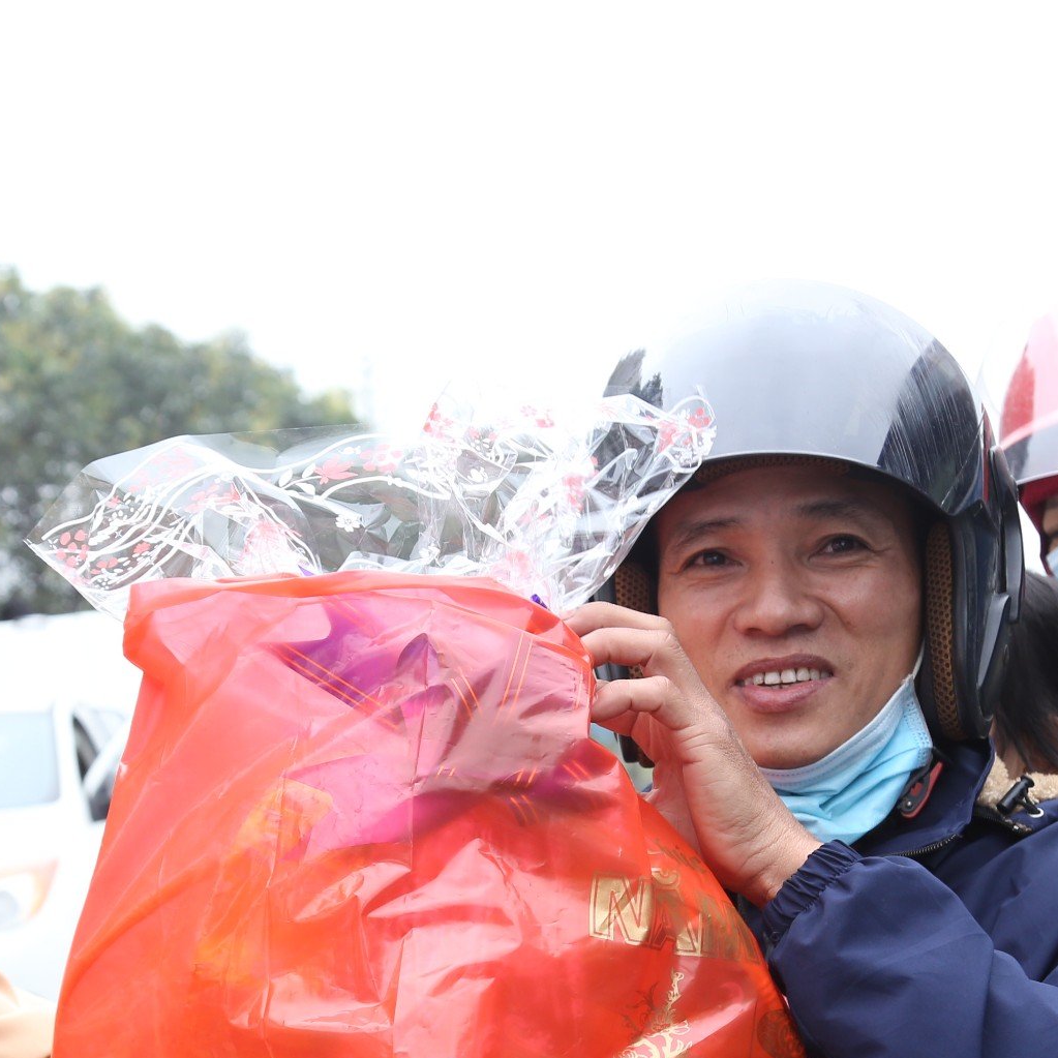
The real-world length of the clear plastic wrapping comes to approximately 0.36 m.
The blue face mask at (858, 773) is at a depth of 1.47 m.
A string stretched from the clear plastic wrapping at (382, 503) to the blue face mask at (858, 773) would measure 0.33 m.
